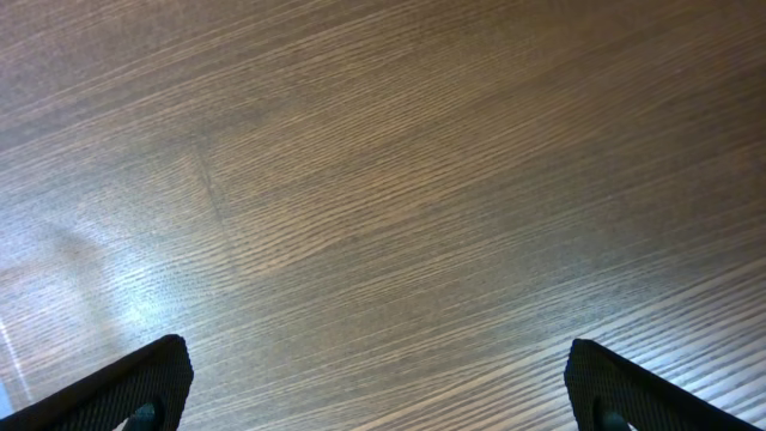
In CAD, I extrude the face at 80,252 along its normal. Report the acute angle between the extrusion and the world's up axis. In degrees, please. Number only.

0

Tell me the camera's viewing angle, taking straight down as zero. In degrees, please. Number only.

2

